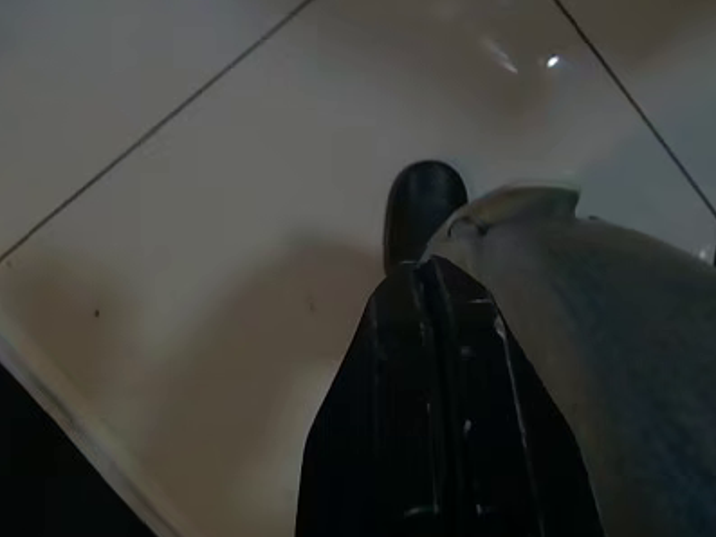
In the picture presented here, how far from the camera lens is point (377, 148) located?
0.60 metres

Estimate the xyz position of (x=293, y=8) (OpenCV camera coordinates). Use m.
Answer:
(-0.052, -0.211, 0.588)

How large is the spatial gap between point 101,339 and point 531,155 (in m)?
0.39

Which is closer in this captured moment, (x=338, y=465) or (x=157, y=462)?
(x=338, y=465)

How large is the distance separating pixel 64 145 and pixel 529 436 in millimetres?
602

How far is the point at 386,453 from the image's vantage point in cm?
7.4

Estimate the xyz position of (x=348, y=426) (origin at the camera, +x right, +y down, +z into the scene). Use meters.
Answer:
(-0.001, 0.016, 0.079)

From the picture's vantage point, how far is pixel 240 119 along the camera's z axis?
60.5cm

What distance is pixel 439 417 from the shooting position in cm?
7.7

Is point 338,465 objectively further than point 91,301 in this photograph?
No

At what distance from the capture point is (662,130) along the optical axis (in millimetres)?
596

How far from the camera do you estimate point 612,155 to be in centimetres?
60.0

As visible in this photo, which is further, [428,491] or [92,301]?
[92,301]

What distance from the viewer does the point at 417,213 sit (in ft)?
1.96

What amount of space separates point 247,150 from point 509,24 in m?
0.24

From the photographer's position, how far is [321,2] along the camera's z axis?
1.924 feet

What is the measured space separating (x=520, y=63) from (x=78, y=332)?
1.392 feet

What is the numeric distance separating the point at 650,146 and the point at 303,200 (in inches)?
11.39

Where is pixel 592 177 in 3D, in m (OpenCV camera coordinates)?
(0.194, -0.075, 0.603)

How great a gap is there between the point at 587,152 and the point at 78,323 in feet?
1.45

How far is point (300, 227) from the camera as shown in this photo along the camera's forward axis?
615mm
